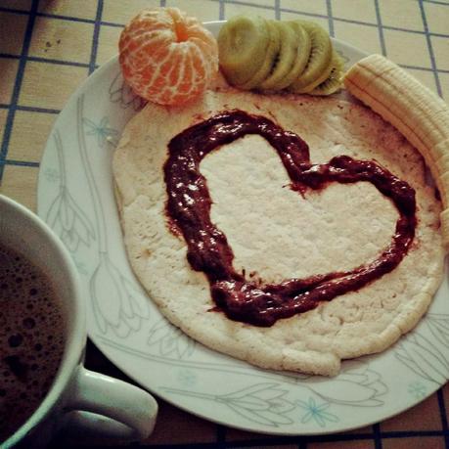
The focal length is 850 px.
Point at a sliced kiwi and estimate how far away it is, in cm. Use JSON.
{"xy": [315, 59], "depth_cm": 50.7}
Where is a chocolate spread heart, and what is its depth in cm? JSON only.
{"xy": [303, 179], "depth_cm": 48.5}
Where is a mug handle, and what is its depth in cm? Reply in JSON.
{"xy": [109, 407], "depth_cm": 31.6}
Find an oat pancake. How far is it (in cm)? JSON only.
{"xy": [281, 230], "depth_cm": 46.8}
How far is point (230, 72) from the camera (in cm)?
50.2
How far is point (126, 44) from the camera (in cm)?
47.2
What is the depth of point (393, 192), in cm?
49.1
